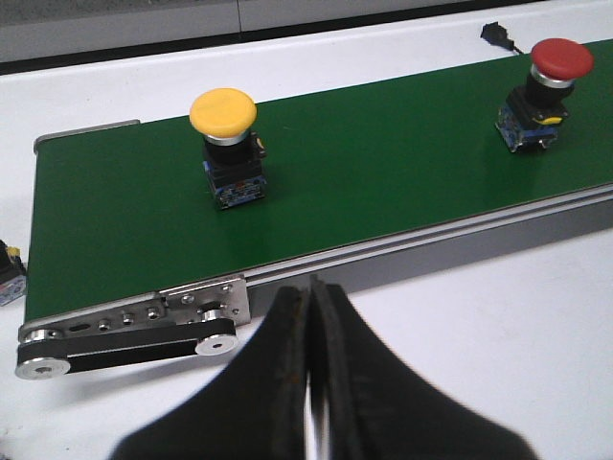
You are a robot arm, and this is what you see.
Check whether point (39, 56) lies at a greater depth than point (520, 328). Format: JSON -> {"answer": true}
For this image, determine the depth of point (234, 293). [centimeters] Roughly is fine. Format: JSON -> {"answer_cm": 31}
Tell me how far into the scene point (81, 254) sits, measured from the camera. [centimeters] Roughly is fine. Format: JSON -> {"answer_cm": 30}
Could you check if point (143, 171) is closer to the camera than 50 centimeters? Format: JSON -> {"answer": true}
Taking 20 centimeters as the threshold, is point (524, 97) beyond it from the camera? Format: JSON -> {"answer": true}
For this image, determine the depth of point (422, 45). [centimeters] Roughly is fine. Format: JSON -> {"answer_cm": 56}
